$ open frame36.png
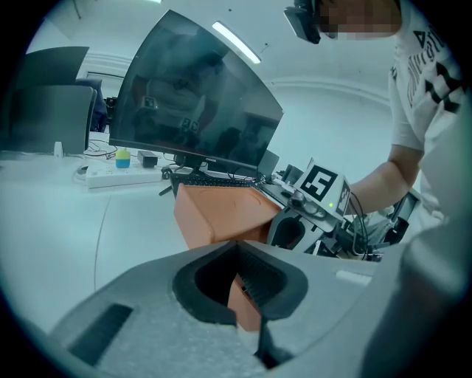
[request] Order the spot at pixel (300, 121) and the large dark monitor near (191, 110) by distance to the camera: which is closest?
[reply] large dark monitor near (191, 110)
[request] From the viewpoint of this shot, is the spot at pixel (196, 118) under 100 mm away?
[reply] no
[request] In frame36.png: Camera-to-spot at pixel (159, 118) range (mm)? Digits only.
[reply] 224
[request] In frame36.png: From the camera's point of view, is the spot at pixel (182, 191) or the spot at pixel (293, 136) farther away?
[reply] spot at pixel (293, 136)
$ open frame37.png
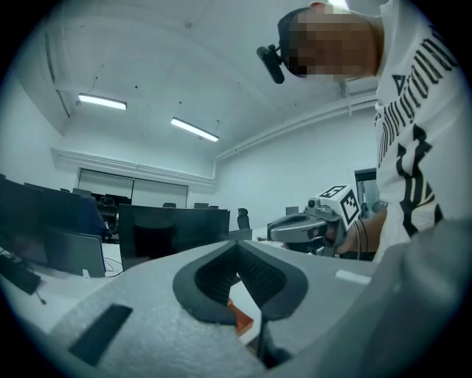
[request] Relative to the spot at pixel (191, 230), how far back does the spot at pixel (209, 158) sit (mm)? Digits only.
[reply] 3698
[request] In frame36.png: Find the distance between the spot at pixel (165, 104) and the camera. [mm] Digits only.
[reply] 212
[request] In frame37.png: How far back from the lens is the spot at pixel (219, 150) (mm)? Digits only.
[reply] 4303
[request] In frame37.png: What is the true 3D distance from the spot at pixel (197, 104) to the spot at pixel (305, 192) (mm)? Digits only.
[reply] 3168
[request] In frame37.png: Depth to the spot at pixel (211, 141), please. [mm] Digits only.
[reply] 3711
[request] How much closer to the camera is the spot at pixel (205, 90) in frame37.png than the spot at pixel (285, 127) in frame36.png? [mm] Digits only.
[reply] 463
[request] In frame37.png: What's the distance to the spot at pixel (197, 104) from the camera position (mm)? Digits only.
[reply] 2231
